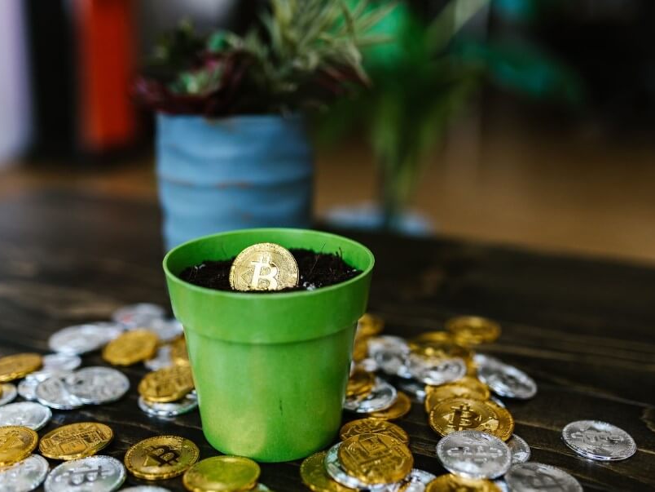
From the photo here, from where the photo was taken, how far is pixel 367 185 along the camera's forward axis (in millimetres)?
3180

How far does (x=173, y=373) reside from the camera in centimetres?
53

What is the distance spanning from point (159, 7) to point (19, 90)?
87 cm

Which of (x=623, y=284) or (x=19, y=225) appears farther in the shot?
(x=19, y=225)

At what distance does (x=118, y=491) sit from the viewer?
390 mm

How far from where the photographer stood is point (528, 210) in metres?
2.79

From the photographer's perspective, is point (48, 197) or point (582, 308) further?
point (48, 197)

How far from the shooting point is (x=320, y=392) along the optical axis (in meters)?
0.42

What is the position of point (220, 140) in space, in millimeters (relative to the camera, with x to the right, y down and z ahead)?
(-105, -103, 625)

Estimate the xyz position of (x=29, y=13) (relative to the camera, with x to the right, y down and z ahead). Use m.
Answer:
(-1.40, -1.09, 3.00)

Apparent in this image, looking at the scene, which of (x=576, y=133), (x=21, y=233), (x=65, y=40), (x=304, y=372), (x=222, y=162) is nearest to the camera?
(x=304, y=372)

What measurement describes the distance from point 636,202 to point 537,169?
0.68 metres

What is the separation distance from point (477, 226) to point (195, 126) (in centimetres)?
210

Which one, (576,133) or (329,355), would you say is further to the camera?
(576,133)

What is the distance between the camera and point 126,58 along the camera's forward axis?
3.12m

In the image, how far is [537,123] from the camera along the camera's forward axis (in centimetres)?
470

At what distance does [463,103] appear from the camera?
149cm

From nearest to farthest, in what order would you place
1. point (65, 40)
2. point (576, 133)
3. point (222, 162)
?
point (222, 162)
point (65, 40)
point (576, 133)

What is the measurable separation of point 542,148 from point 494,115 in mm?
1286

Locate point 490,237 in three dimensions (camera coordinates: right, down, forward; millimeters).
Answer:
(612, -31, 2401)

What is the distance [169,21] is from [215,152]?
127 inches

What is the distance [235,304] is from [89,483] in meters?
0.14

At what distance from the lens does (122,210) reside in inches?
40.7
